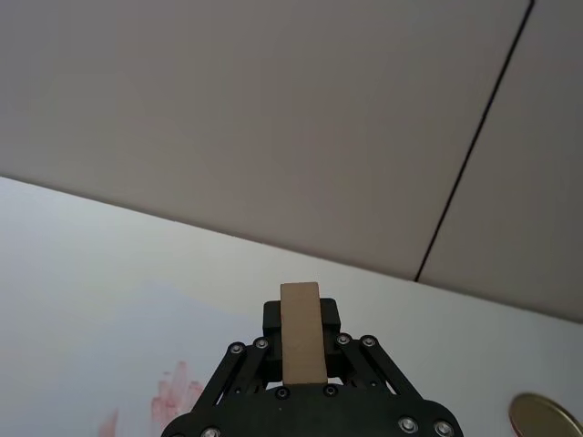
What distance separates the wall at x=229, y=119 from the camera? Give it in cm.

40.4 centimeters.

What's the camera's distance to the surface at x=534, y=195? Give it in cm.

35.4 centimeters.

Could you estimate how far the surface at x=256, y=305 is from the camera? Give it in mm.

389 millimeters.

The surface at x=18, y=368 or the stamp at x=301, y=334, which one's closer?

The stamp at x=301, y=334.

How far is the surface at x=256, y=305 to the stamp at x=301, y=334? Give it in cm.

24.5 centimeters.

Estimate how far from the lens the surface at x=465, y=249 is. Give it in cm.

40.9 centimeters.

